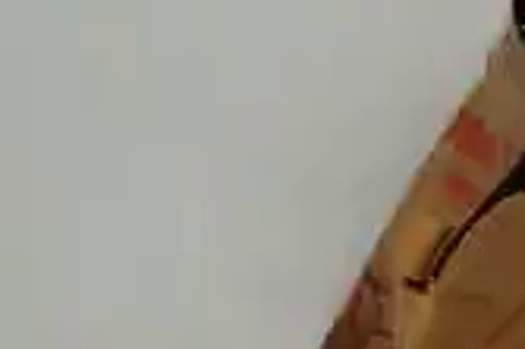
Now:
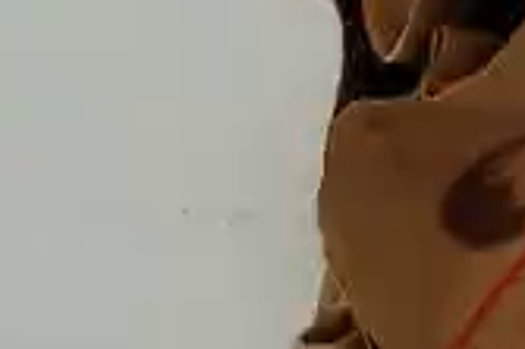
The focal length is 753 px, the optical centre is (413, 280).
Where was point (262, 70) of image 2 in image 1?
[362, 78]
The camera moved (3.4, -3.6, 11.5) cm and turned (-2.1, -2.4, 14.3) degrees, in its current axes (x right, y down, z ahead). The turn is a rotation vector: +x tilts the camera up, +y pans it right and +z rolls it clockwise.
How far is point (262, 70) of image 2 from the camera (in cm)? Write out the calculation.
In image 1: (362, 78)
Lens distortion: small
With the camera's turn undone = (362, 78) rotated by (2.1, 2.4, -14.3) degrees = (341, 64)
Parallax in x = 341 - 262 = 79 px
Pixels from centre = 341 - 413 = -72 px
Depth = (focal length · move right - pixels from centre · move ahead) / parallax = (753 · 3.4 - (-72) · 11.5) / 79 = (2560.2 - (-828)) / 79 = 3388.2 / 79 = 42.9 cm
